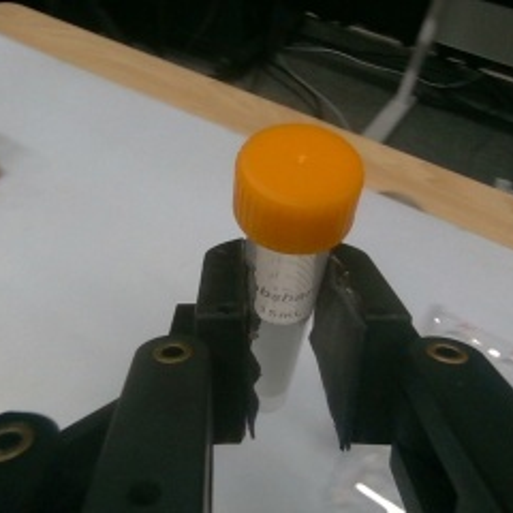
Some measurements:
<question>Estimate the orange cap located at (298, 169)'s real width, not how big it looks in the image.</question>
<answer>The orange cap located at (298, 169): about 0.016 m.</answer>
